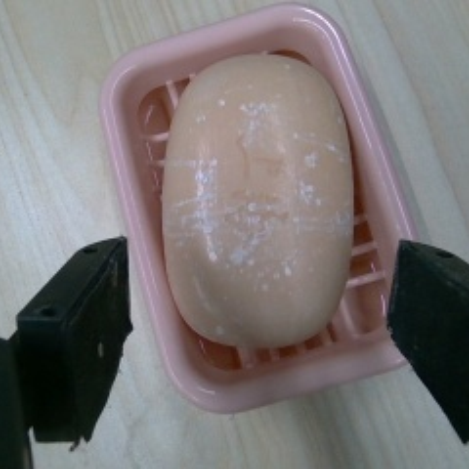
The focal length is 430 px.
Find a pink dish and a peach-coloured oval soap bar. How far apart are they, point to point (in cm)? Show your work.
Pink dish: at (231, 380), depth ≈ 12.5 cm
Peach-coloured oval soap bar: at (256, 194), depth ≈ 12.0 cm
Gap across the image ≈ 5.5 cm
Depth gap = 12.5 - 12.0 = 0.5 cm
Total distance = √(gap across the image² + depth gap²) = √(5.5² + 0.5²) = 5.5 cm
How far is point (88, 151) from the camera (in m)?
0.174
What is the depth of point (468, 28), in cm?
16.6
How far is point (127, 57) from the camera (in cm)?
14.2
